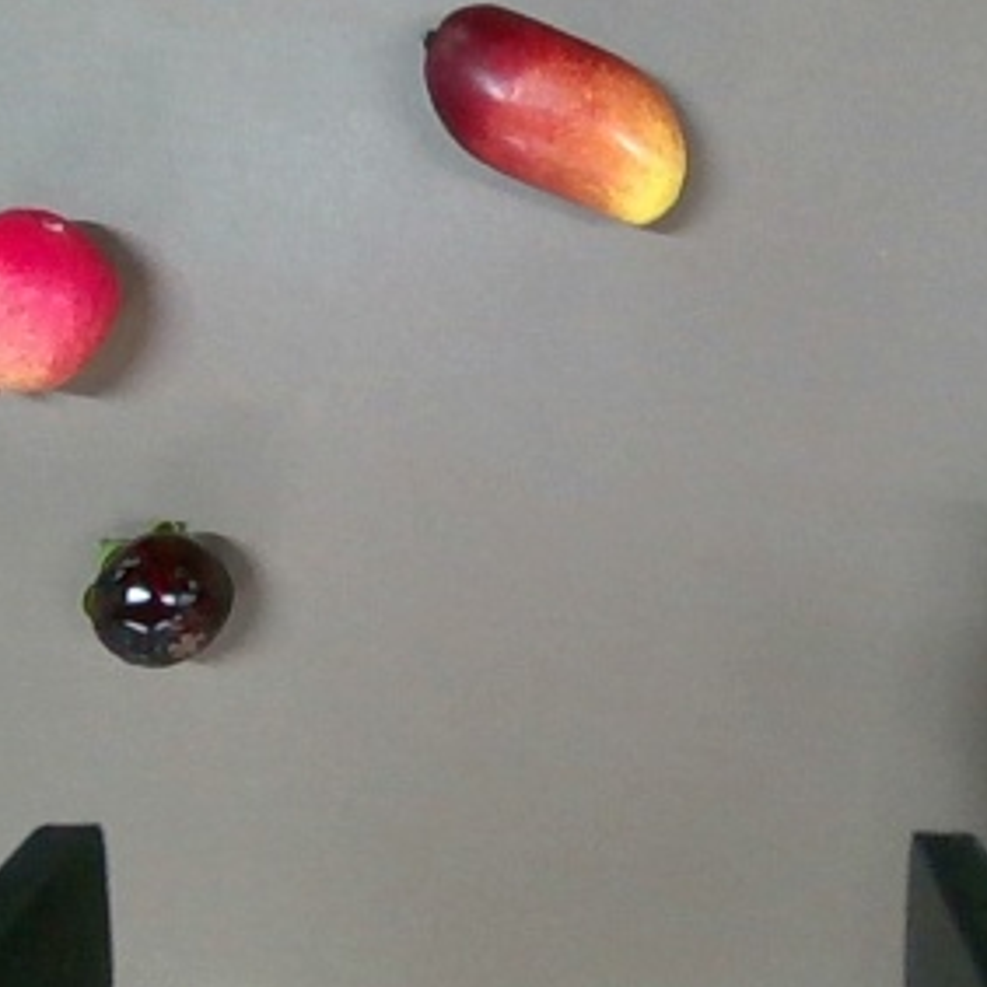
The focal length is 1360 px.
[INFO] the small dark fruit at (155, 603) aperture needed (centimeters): 6
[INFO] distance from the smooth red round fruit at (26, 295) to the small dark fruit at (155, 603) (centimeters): 14
